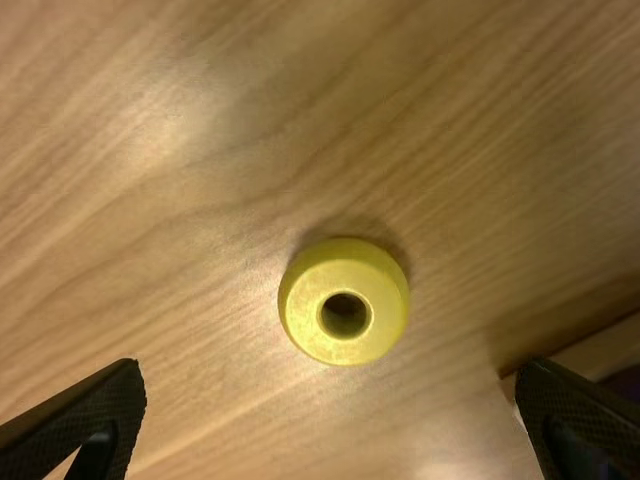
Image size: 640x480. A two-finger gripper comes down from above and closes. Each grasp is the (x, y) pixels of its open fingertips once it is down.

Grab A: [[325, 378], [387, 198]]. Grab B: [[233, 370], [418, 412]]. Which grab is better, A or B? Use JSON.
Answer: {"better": "A", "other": "misses"}

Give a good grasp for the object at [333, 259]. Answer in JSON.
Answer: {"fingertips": [[254, 292], [433, 296]]}

